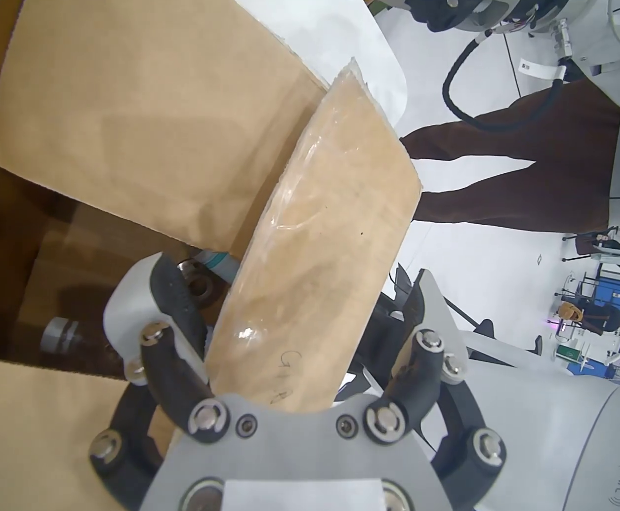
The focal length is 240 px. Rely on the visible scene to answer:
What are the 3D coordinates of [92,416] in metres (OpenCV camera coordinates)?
(-0.103, 0.077, 0.098)

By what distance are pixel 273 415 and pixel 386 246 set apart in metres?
0.139

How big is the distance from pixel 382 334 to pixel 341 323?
599 mm

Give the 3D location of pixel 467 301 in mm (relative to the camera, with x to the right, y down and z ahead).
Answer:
(1244, 367, 1878)

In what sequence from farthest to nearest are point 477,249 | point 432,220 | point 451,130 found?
point 477,249
point 432,220
point 451,130

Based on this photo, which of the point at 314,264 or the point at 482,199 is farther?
the point at 482,199

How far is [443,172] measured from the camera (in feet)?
4.743

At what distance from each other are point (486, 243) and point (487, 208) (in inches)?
58.03

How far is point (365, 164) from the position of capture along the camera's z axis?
5.68 inches

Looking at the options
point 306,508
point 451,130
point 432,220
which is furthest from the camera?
point 432,220

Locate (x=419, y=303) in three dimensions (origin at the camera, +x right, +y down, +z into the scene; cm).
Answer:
(4.7, 2.1, 10.2)

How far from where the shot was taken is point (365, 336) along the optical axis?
0.713m

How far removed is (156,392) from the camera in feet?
0.201

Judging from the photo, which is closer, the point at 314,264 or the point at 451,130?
the point at 314,264

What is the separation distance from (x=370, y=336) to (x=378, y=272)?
0.599 meters

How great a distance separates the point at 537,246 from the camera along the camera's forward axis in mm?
2637

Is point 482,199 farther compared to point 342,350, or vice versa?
point 482,199

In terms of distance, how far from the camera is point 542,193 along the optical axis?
24.17 inches

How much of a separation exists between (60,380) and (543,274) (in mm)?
4081

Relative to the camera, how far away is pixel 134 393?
7.1 cm

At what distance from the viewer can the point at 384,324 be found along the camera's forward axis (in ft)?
2.347

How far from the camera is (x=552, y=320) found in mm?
3421

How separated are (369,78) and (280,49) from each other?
0.904ft
